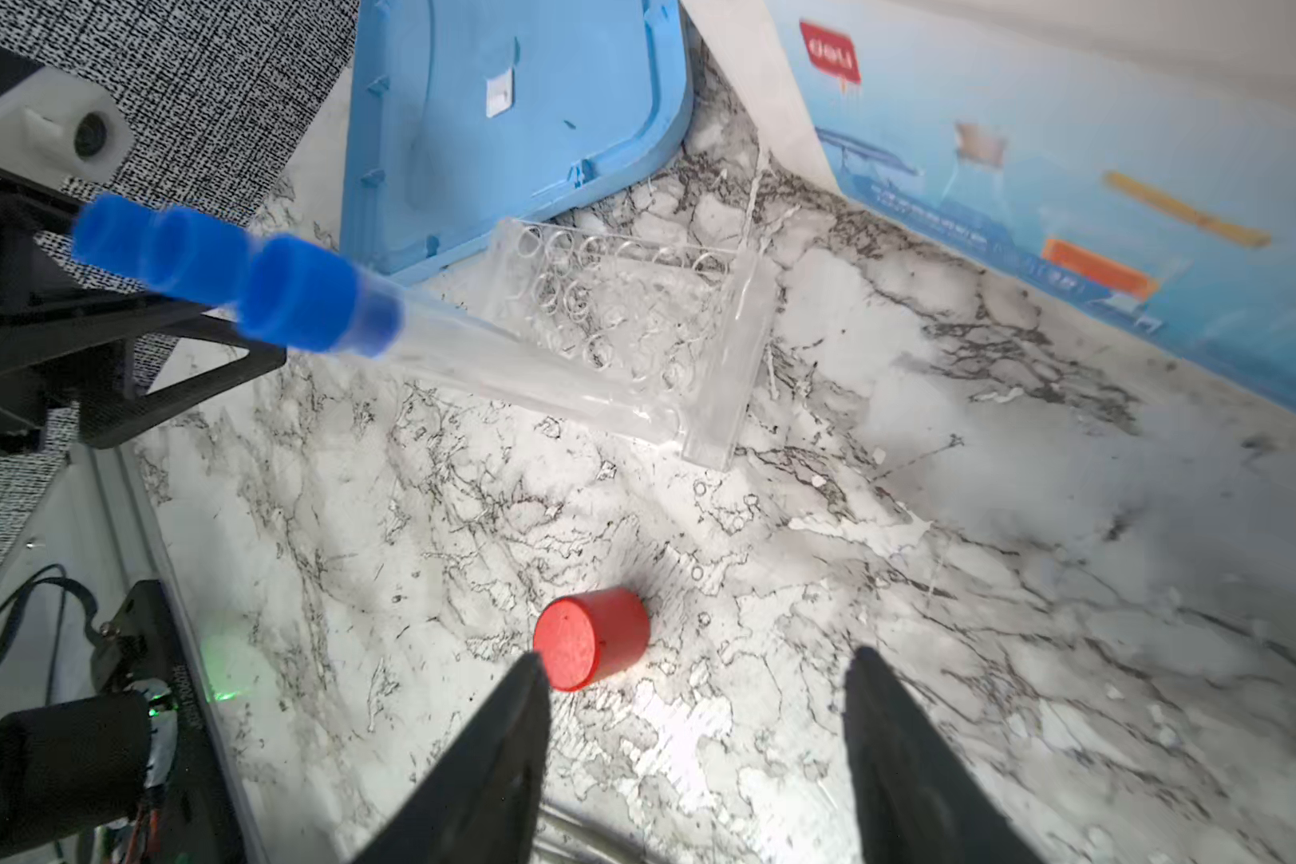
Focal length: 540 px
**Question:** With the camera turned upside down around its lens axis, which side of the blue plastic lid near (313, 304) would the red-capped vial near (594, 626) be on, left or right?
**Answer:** left

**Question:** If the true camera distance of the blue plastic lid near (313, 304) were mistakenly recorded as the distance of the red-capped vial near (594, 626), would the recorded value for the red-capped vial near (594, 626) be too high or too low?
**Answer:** too low

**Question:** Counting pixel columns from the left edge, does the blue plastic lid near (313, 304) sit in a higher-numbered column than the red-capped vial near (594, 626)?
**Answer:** no

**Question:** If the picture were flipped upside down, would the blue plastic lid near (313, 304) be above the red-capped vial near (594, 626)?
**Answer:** no

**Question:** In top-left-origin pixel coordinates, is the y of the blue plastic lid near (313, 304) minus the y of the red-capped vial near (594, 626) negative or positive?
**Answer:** negative

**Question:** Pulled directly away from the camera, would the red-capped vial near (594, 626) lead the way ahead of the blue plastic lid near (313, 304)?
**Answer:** yes

